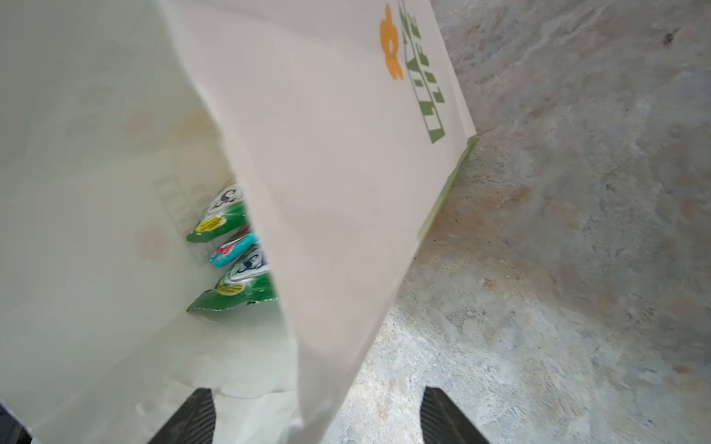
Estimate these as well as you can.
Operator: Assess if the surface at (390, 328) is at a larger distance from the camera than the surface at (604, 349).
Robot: Yep.
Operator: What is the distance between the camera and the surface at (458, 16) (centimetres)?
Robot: 30 centimetres.
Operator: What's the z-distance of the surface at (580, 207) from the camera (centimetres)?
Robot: 22 centimetres.
